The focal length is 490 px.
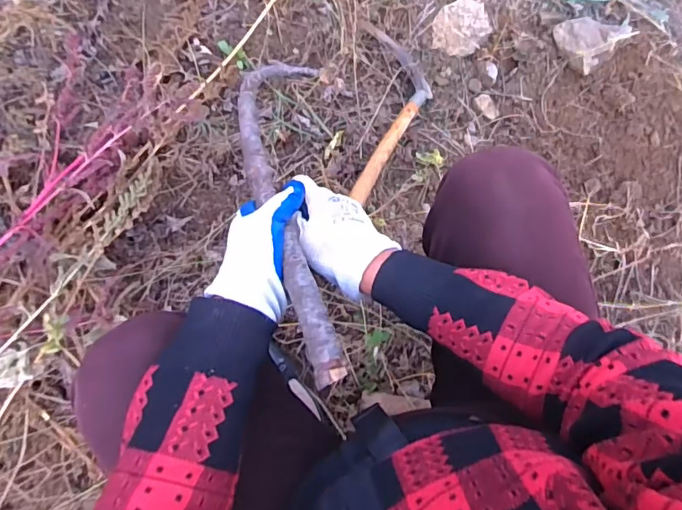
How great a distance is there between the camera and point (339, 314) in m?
0.884

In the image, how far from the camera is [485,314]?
0.419 m

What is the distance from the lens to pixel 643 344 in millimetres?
366

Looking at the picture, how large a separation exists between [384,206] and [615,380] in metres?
0.586

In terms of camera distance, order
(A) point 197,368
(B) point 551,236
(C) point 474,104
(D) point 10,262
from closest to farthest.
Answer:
(A) point 197,368 → (B) point 551,236 → (D) point 10,262 → (C) point 474,104

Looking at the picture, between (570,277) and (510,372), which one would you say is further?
(570,277)

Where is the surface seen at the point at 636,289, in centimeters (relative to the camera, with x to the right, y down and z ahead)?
(50.1, 5.7, 81.5)

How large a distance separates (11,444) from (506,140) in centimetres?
95.0

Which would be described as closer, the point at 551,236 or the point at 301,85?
the point at 551,236

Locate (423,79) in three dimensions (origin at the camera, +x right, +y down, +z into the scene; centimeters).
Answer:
(16.0, -33.8, 90.2)

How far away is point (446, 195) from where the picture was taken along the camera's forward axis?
1.598ft

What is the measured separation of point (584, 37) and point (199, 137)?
2.334 ft

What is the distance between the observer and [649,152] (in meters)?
0.806

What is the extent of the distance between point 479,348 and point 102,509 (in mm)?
298

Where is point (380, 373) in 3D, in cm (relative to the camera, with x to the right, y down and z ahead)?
(7.2, 19.6, 86.9)

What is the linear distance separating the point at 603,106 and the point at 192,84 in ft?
2.488

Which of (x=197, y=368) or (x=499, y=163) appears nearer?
(x=197, y=368)

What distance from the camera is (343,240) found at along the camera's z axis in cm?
47.7

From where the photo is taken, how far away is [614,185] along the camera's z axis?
818 millimetres

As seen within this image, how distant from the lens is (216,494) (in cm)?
39.9

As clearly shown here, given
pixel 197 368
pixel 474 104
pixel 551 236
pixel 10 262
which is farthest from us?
pixel 474 104

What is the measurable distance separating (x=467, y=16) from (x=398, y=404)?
699 millimetres

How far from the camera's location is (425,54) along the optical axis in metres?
0.902
